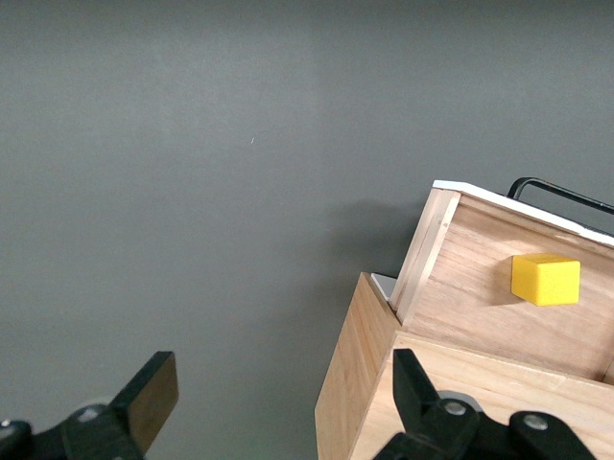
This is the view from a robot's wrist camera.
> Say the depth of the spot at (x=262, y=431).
About 63.6 cm
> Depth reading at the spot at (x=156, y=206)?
About 54.6 cm
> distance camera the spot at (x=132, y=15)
About 49.1 cm
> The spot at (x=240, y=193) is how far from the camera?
About 54.6 cm
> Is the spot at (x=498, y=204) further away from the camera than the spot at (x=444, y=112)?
No
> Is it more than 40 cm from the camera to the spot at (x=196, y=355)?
Yes
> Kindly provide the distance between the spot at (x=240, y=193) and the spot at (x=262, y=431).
About 41.1 cm
